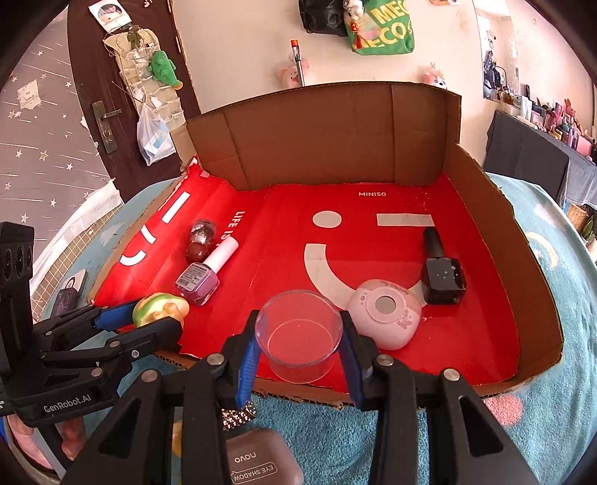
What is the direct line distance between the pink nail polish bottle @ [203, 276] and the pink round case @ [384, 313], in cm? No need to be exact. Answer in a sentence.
The vector from the pink nail polish bottle @ [203, 276] to the pink round case @ [384, 313] has a length of 15 centimeters.
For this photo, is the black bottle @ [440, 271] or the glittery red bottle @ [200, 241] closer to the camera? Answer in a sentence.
Of the black bottle @ [440, 271] and the glittery red bottle @ [200, 241], the camera is closer to the black bottle.
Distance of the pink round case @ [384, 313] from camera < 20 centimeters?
Yes.
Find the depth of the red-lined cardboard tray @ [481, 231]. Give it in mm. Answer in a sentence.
The camera sees the red-lined cardboard tray @ [481, 231] at a depth of 155 millimeters.
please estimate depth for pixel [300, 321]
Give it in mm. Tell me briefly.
Pixel [300, 321] is at a depth of 98 millimeters.
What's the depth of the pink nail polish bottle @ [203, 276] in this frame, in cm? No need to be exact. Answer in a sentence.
The estimated depth of the pink nail polish bottle @ [203, 276] from the camera is 19 centimeters.
